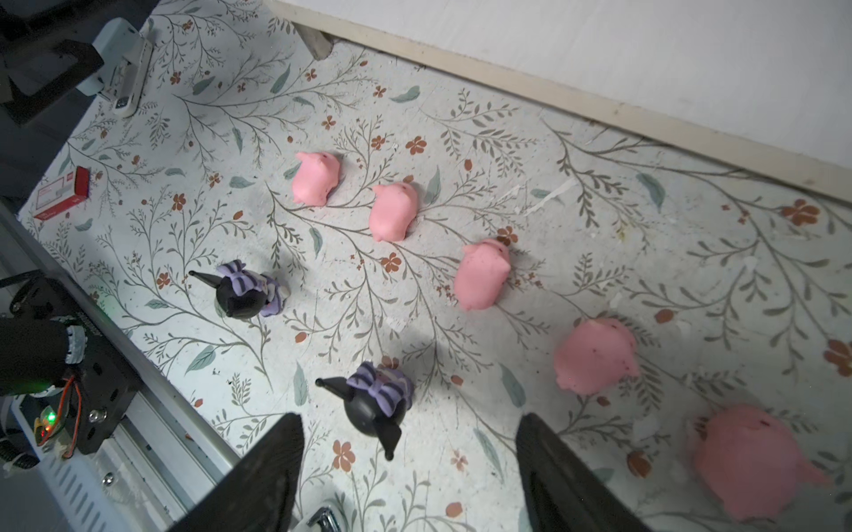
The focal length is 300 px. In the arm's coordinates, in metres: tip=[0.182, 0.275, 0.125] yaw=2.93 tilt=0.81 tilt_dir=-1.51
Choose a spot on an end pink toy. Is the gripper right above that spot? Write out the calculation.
End pink toy: pixel (315, 180)
Spot straight below the gripper: (454, 391)
Gap right in the image ~ -0.100 m
Gap up in the image ~ 0.149 m
Image right, in the arm's axes = (cos(yaw), sin(yaw)) = (cos(2.93), sin(2.93)) = (-0.978, 0.210)
Image up, in the arm's axes = (-sin(yaw), cos(yaw)) = (-0.210, -0.978)
Move = gap right * image right + gap up * image up = -0.100 * (-0.978, 0.210) + 0.149 * (-0.210, -0.978) = (0.067, -0.167) m
Goal = tip + move = (0.182, 0.275) + (0.067, -0.167) = (0.249, 0.108) m
Distance to move = sqrt(0.067**2 + (-0.167)**2) = 0.180 m
Lined up (within 0.02 m)? 0.180 >= 0.02, so no
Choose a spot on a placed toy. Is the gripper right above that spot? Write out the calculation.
Placed toy: pixel (596, 355)
Spot straight below the gripper: (454, 391)
Gap right in the image ~ 0.083 m
Gap up in the image ~ 0.020 m
Image right, in the arm's axes = (cos(yaw), sin(yaw)) = (cos(2.93), sin(2.93)) = (-0.978, 0.210)
Image up, in the arm's axes = (-sin(yaw), cos(yaw)) = (-0.210, -0.978)
Move = gap right * image right + gap up * image up = 0.083 * (-0.978, 0.210) + 0.020 * (-0.210, -0.978) = (-0.085, -0.002) m
Goal = tip + move = (0.182, 0.275) + (-0.085, -0.002) = (0.097, 0.273) m
Distance to move = sqrt((-0.085)**2 + (-0.002)**2) = 0.085 m
Lined up (within 0.02 m)? 0.085 >= 0.02, so no
